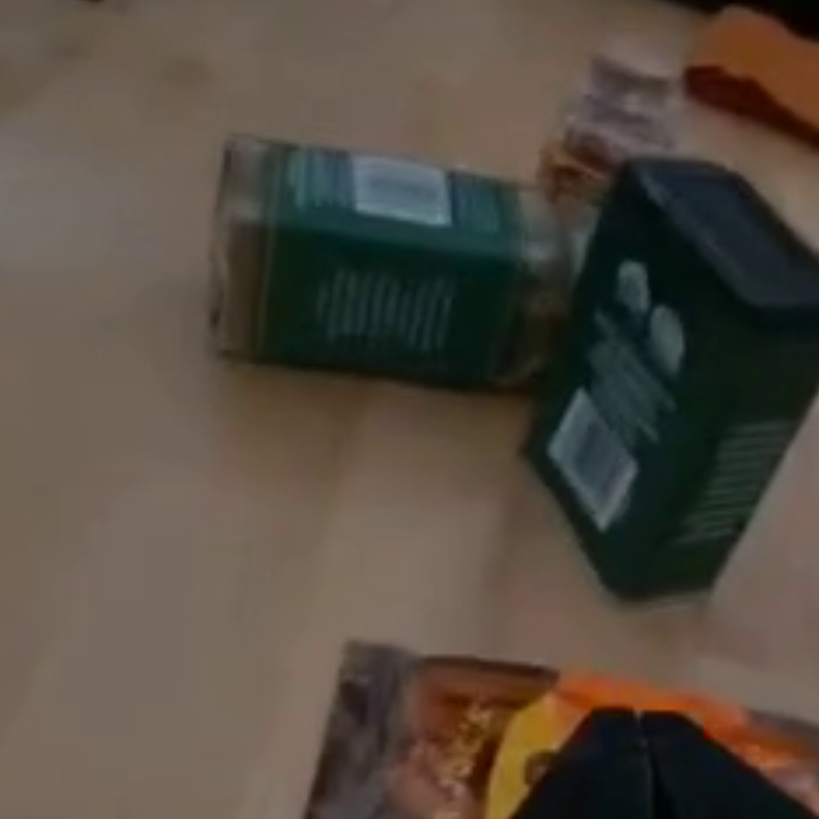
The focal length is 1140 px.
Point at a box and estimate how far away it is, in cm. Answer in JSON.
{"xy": [684, 372], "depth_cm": 22.9}
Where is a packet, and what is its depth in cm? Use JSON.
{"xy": [439, 789], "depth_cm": 20.9}
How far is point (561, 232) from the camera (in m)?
0.292
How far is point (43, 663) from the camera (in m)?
0.208
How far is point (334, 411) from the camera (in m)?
0.283
